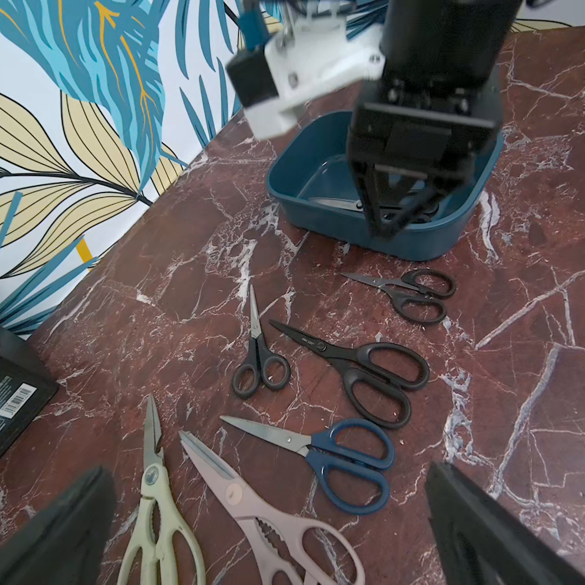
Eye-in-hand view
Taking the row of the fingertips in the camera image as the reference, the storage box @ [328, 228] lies above it.
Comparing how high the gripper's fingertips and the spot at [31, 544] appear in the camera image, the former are higher.
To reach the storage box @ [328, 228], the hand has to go right.
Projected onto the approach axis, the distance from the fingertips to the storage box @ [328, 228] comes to 32 centimeters.
